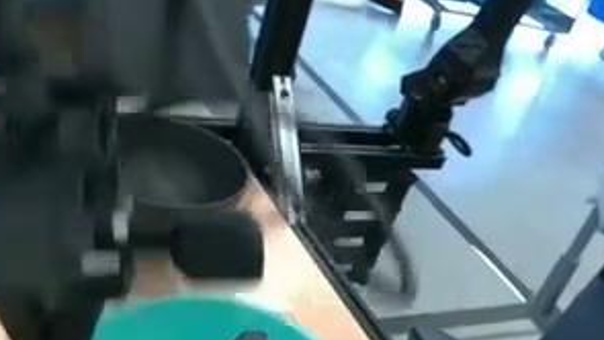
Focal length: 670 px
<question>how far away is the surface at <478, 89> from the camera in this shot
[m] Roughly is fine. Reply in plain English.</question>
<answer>The depth of the surface at <478, 89> is 0.82 metres.</answer>
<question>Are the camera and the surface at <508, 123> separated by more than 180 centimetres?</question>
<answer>yes</answer>
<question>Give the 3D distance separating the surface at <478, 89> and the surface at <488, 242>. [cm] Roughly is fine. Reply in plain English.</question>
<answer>Straight-line distance, the surface at <478, 89> to the surface at <488, 242>: 192 centimetres.</answer>
